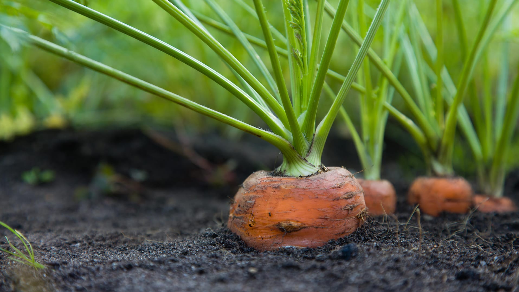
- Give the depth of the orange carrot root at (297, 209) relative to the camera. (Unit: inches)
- 5.3 inches
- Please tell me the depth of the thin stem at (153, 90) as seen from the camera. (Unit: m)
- 0.120 metres
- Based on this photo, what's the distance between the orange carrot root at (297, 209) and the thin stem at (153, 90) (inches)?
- 2.5 inches
